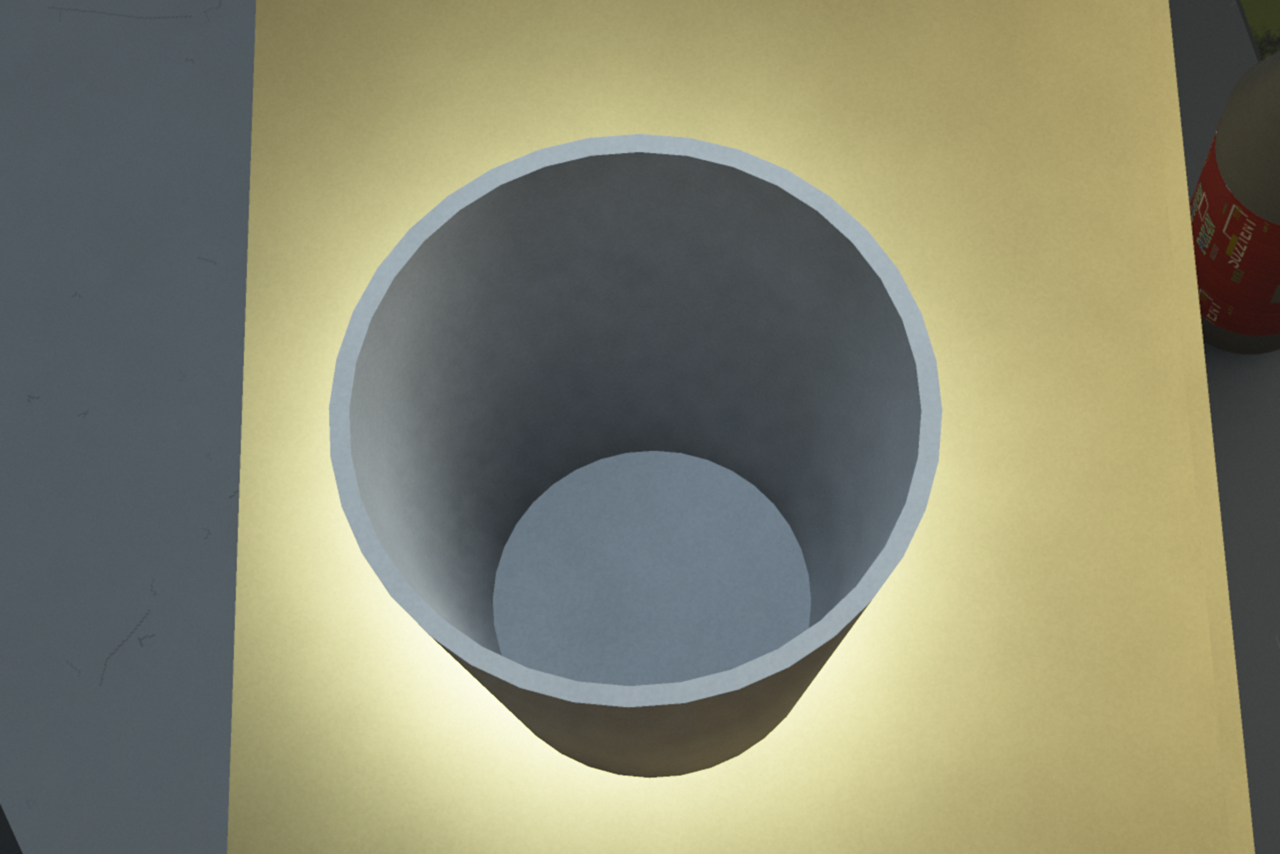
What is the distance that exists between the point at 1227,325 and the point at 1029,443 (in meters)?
0.345

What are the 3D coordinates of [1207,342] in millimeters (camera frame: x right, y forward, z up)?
(174, 837, 26)

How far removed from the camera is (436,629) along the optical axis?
384 millimetres

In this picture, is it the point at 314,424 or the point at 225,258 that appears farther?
the point at 225,258

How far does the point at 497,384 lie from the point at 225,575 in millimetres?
386

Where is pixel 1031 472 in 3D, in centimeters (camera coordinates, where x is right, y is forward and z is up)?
(7.0, 49.1, -0.8)

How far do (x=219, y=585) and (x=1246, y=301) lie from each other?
1.034 feet

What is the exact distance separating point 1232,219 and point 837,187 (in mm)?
284

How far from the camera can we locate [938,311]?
1.651ft

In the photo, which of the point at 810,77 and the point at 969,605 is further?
the point at 810,77

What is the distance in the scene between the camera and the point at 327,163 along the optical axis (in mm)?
518

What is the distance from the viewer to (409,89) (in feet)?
1.716

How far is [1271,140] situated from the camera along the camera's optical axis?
2.392 ft

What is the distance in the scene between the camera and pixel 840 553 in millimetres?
453

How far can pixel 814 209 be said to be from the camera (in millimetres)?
405

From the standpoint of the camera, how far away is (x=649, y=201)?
1.380ft

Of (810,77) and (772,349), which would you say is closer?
(772,349)
